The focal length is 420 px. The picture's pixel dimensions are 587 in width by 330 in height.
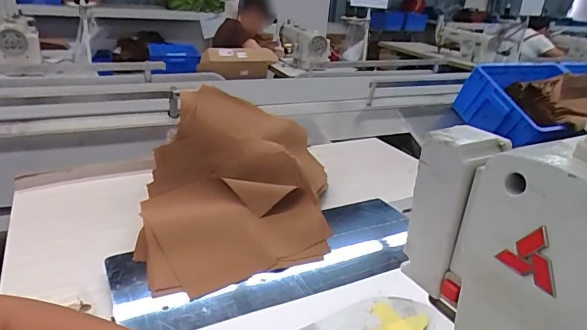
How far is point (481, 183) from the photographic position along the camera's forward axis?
27.6 cm

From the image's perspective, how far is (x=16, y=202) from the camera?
2.294ft

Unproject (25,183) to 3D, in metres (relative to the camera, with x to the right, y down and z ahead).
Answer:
(-0.470, 0.032, 0.734)

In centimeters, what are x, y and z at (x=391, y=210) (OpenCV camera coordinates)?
(16.7, 7.9, 71.9)

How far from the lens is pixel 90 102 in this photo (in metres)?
1.178

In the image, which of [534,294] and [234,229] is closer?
[534,294]

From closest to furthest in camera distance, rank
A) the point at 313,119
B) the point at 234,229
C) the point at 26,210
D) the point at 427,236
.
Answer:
the point at 427,236, the point at 234,229, the point at 26,210, the point at 313,119

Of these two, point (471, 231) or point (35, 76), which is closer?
point (471, 231)

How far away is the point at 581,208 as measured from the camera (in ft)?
0.724

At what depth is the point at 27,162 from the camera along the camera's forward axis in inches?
41.15

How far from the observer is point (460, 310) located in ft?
1.024

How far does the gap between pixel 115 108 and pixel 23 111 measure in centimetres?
24.4

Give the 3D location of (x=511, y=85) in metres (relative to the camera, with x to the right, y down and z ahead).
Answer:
(0.873, -0.319, 1.679)

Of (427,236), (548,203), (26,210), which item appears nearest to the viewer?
(548,203)

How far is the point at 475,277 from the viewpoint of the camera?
0.958ft

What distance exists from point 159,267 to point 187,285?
4.5cm

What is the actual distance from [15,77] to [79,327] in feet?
5.973

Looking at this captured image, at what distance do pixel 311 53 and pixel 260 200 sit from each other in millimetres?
2189

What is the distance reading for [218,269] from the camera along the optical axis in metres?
0.532

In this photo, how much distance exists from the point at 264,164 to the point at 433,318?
0.324m

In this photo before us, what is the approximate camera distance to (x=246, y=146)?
0.675 meters

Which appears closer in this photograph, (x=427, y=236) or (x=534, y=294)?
(x=534, y=294)

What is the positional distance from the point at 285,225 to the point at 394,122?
1.108 meters
